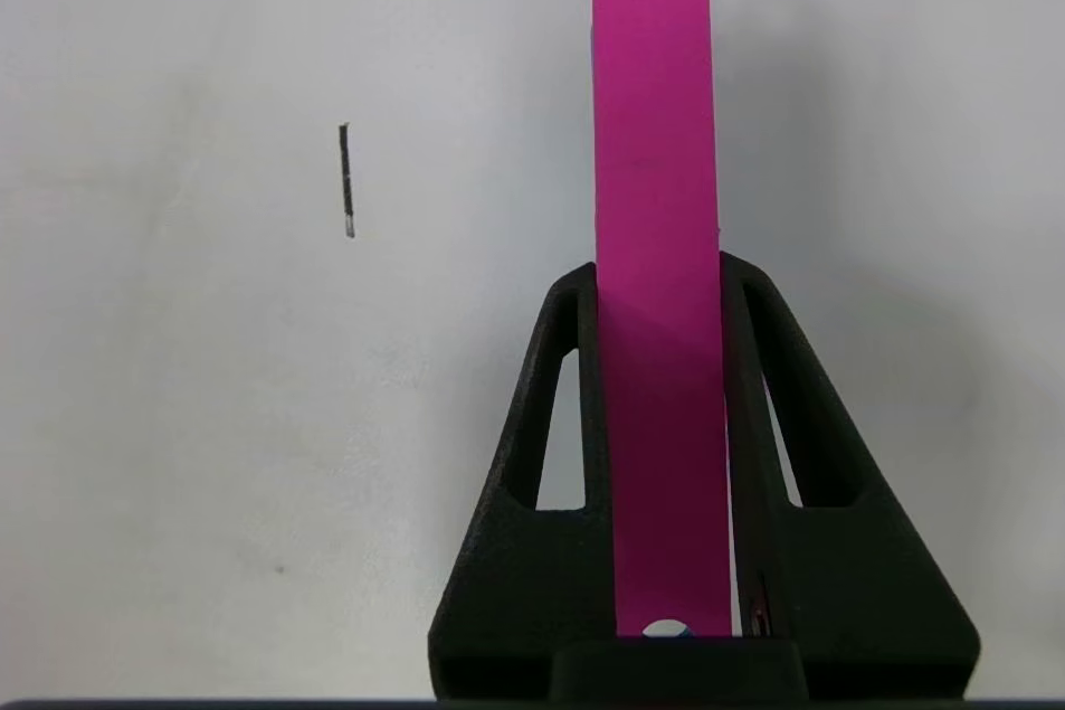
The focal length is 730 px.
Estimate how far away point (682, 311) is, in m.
0.12
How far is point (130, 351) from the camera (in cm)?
15.4
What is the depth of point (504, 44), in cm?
16.0
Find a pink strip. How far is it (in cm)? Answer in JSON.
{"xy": [652, 183], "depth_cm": 12.2}
